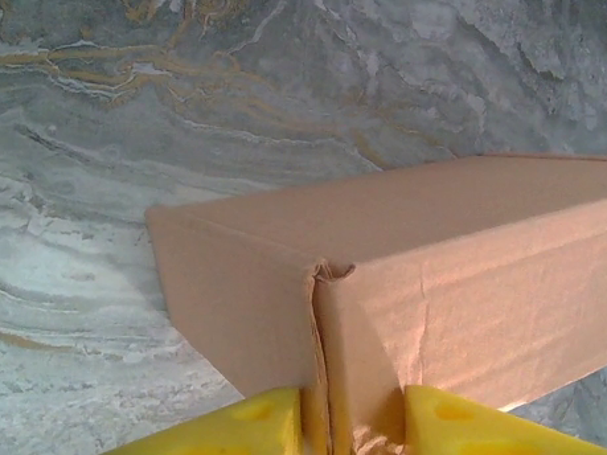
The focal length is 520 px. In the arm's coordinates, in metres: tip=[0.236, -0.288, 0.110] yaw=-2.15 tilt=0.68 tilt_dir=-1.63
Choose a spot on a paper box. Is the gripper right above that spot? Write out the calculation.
Paper box: at (470, 286)
Going straight down, the gripper lands at: (349, 415)
Offset right in the picture ~ 0.022 m
Offset up in the picture ~ 0.021 m
Picture right, in the arm's axes = (cos(yaw), sin(yaw)) = (cos(-2.15), sin(-2.15)) = (-0.547, -0.837)
Picture up, in the arm's axes = (-sin(yaw), cos(yaw)) = (0.837, -0.547)
Move = offset right * picture right + offset up * picture up = 0.022 * (-0.547, -0.837) + 0.021 * (0.837, -0.547) = (0.006, -0.030) m
Goal = tip + move = (0.236, -0.288) + (0.006, -0.030) = (0.242, -0.318) m
Distance to move = sqrt(0.006**2 + (-0.030)**2) = 0.031 m
Lined up (within 0.02 m)? 0.031 >= 0.02, so no
